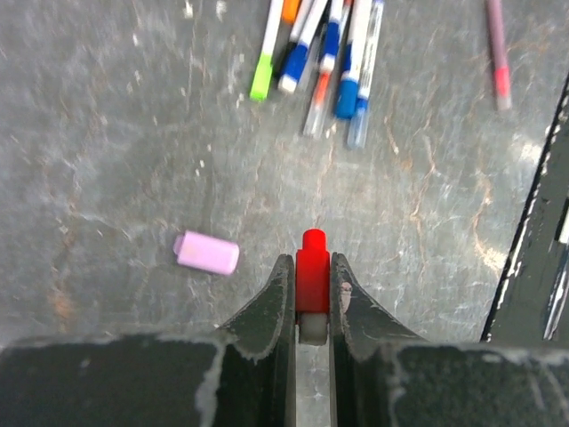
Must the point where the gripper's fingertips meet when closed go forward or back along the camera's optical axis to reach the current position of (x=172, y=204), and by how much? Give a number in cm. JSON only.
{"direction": "forward", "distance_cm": 14.1}

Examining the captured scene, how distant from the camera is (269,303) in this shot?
96 mm

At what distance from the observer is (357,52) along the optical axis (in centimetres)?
31.2

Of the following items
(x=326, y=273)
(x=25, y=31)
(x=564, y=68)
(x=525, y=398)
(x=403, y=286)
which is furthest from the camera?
(x=564, y=68)

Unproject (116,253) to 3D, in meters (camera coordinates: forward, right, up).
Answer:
(0.280, -0.116, -0.028)

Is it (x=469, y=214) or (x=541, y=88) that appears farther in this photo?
(x=541, y=88)

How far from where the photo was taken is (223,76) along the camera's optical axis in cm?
30.1

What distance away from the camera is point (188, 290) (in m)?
0.289

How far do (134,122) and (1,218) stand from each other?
0.345ft

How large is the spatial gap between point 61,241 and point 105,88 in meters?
0.111

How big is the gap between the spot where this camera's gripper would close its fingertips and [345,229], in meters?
0.173

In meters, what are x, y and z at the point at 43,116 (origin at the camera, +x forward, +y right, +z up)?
(0.275, -0.162, 0.066)

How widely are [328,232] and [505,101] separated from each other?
0.717 feet

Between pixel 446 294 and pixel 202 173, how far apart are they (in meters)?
0.235

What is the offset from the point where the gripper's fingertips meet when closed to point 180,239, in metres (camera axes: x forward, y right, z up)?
(0.136, -0.086, 0.000)

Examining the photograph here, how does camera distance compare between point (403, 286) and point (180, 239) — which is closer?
point (180, 239)

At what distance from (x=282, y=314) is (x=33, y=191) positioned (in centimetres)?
25.0

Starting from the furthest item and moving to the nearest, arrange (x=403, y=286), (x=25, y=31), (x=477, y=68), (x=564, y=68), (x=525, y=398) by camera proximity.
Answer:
(x=564, y=68) > (x=477, y=68) > (x=403, y=286) > (x=25, y=31) > (x=525, y=398)

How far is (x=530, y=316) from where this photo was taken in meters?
0.352

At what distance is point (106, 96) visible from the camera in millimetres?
283

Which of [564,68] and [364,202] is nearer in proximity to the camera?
[364,202]

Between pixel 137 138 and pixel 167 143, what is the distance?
0.81 inches

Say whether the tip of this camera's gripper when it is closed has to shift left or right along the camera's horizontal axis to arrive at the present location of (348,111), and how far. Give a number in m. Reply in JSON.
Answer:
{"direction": "right", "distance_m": 0.041}

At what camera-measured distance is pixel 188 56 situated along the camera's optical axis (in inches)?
11.67

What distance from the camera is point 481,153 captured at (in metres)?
0.350

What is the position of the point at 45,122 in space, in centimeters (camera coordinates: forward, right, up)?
(27.5, -16.1, 6.2)

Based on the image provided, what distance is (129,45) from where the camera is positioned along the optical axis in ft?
0.945
